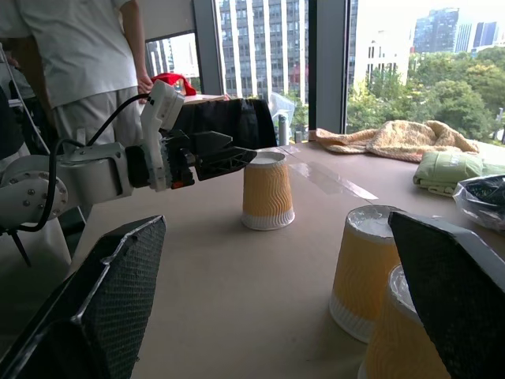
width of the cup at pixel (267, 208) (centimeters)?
5.8 centimeters or so.
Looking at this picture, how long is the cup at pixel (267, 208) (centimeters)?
I make the cup at pixel (267, 208) about 9.9 centimeters.
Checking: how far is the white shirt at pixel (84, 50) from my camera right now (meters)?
It's about 1.125 meters away.
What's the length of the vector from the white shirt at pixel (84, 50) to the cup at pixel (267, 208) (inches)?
They're about 42.9 inches apart.
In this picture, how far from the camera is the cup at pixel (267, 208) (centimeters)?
It's about 38.8 centimeters away.
